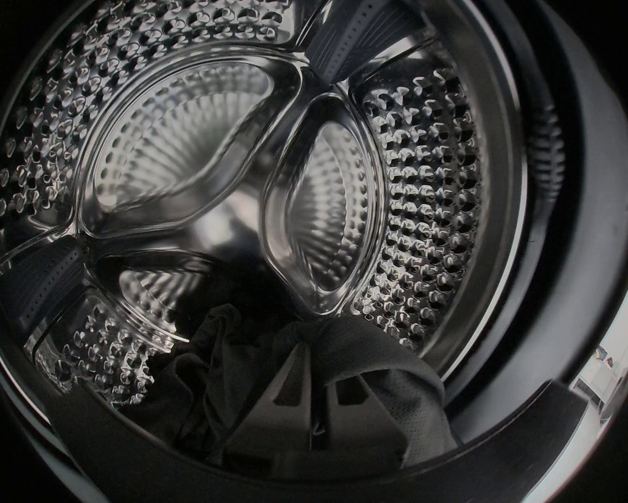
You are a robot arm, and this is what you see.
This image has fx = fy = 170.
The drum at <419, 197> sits 21.6cm from the camera.
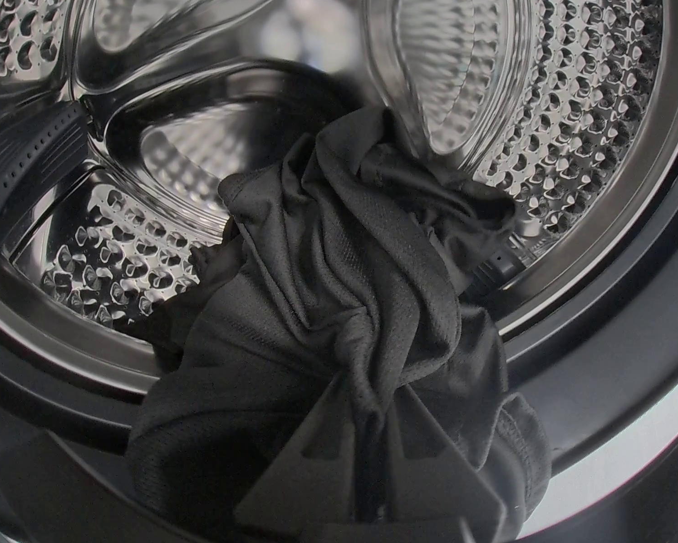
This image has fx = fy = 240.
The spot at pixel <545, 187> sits 17.7cm from the camera.
